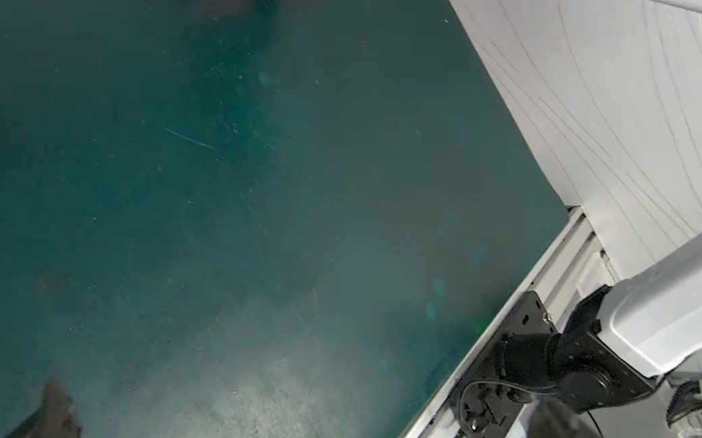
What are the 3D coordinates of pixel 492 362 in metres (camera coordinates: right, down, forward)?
(0.147, 0.139, 0.519)

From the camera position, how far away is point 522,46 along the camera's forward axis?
26.19 inches

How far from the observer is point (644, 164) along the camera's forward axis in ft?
2.10

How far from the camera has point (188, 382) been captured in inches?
13.08

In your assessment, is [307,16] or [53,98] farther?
[307,16]

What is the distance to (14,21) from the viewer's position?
0.30 m

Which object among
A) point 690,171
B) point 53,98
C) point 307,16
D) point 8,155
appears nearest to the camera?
point 8,155

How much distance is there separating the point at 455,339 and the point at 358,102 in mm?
259

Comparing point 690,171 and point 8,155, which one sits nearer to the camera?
point 8,155

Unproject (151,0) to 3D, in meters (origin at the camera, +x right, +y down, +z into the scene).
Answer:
(-0.179, -0.184, 0.375)

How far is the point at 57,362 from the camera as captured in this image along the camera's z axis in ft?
0.94

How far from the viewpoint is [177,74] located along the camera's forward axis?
1.236 ft

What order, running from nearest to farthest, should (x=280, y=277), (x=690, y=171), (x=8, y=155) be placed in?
(x=8, y=155) < (x=280, y=277) < (x=690, y=171)

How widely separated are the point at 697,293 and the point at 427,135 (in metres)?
0.29

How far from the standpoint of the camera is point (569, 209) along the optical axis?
0.73 m

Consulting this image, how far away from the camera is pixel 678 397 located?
0.72 m

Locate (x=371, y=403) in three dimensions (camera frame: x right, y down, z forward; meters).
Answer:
(0.015, 0.151, 0.427)

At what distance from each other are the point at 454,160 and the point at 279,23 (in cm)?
26.6

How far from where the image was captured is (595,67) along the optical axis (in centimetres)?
62.1

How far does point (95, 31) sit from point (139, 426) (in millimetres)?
282

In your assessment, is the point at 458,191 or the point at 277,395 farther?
the point at 458,191

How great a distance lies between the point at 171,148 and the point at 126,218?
6.7 centimetres

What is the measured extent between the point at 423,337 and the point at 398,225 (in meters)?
0.11
